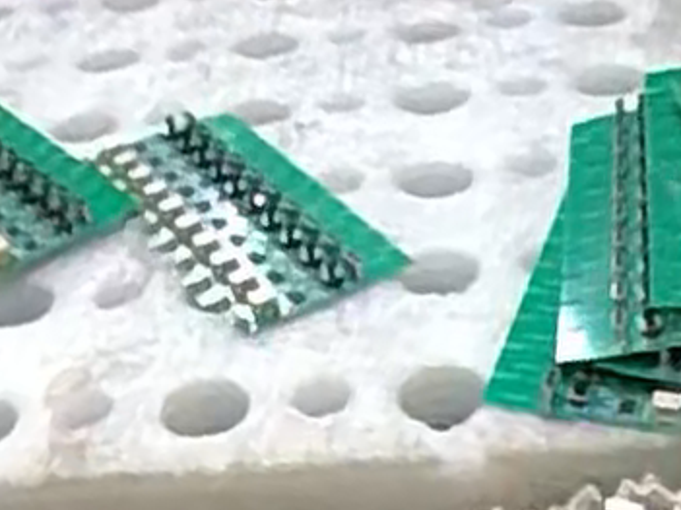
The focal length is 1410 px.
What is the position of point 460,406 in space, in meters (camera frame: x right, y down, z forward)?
(0.034, 0.043, 0.402)

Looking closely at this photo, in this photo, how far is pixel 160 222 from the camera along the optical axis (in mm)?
491

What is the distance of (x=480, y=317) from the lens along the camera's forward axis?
0.430 m

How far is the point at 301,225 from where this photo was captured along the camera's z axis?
478 mm

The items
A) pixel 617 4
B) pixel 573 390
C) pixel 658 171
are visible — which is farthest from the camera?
pixel 617 4

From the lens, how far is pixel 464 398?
1.324ft

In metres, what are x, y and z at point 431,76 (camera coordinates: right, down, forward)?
(0.037, -0.073, 0.577)

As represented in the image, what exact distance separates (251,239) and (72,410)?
0.295ft

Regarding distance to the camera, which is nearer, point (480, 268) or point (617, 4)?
point (480, 268)

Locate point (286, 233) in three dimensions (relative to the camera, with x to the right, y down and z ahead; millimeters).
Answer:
(-18, -7, 475)

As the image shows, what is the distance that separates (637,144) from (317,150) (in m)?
0.127

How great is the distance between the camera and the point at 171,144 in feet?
1.764

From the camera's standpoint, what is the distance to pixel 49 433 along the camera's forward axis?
0.411 metres

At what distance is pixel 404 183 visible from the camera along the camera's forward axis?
0.510 meters

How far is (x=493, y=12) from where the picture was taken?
623mm

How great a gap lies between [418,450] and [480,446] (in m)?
0.017

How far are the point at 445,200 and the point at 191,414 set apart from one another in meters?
0.129

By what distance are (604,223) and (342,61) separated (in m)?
0.190

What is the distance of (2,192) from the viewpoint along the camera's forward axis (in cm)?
51.7

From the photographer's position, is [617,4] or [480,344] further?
[617,4]

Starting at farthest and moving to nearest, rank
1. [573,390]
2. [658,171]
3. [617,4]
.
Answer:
[617,4] > [658,171] > [573,390]

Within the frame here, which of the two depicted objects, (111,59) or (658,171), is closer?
(658,171)

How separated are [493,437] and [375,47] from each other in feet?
0.854
